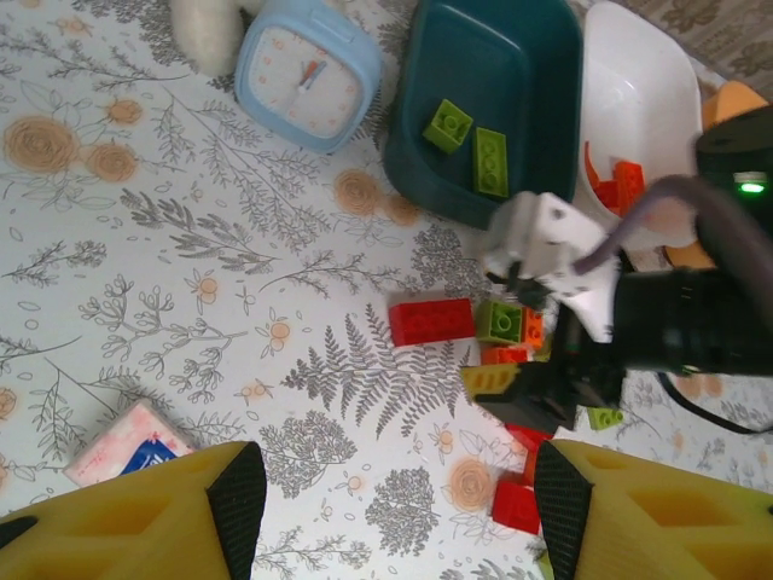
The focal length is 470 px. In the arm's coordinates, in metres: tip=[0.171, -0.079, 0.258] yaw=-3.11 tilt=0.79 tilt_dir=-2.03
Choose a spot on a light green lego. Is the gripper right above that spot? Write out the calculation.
Light green lego: pixel (447, 132)
Spot straight below the gripper: (239, 421)
Error right in the picture ≈ 0.158 m
Error up in the picture ≈ 0.238 m
Picture right, in the arm's axes = (cos(yaw), sin(yaw)) = (cos(-3.11), sin(-3.11)) = (-1.000, -0.032)
Picture up, in the arm's axes = (-sin(yaw), cos(yaw)) = (0.032, -1.000)
Move = error right · picture right + error up · picture up = 0.158 · (-1.000, -0.032) + 0.238 · (0.032, -1.000) = (-0.150, -0.243) m
New position = tip + move = (0.171, -0.079) + (-0.150, -0.243) = (0.021, -0.322) m
Distance to move = √((-0.150)² + (-0.243)²) = 0.286 m
Lined up (within 0.02 m)? 0.286 ≥ 0.02, so no
